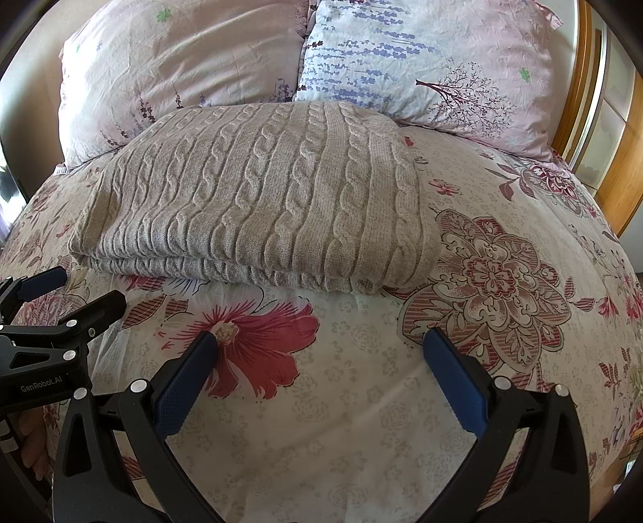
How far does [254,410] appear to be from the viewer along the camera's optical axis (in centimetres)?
8.9

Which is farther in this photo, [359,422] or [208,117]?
[208,117]

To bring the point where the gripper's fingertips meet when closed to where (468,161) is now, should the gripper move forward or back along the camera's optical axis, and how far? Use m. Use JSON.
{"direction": "forward", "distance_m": 0.102}

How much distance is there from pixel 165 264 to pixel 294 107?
0.542 ft

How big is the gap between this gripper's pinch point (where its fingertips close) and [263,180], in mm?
88

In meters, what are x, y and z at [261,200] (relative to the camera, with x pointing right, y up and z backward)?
(-0.031, 0.032, -0.125)

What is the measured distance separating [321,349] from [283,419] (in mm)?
37

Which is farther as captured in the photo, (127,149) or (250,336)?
(127,149)

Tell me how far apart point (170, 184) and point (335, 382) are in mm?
149

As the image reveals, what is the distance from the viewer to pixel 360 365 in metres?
0.10

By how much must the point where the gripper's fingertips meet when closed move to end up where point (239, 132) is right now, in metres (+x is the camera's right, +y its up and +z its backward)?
(-0.055, 0.122, -0.014)

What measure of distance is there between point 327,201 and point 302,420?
0.10 m

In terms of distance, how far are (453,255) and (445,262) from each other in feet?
0.03

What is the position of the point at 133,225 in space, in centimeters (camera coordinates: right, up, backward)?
(-11.2, 2.2, -11.6)

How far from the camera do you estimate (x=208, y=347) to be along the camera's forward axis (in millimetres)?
98

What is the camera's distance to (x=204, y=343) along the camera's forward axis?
95 mm

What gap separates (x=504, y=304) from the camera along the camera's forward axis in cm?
11.8

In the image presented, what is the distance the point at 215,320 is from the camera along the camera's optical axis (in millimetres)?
119

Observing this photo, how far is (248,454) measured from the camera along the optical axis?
7.6 cm

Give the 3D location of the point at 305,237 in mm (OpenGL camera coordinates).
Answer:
(-6, 10, -104)

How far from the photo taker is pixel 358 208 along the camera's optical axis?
114 millimetres

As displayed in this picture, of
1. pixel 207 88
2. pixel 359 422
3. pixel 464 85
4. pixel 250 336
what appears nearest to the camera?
pixel 359 422

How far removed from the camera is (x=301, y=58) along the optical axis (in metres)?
0.26

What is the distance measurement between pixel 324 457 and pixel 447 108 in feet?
1.16

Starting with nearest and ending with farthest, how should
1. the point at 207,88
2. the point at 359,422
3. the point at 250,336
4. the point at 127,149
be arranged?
the point at 359,422 < the point at 250,336 < the point at 127,149 < the point at 207,88

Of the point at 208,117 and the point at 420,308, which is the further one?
the point at 208,117

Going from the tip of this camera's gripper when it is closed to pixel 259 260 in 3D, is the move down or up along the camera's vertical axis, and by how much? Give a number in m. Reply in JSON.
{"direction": "up", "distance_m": 0.037}
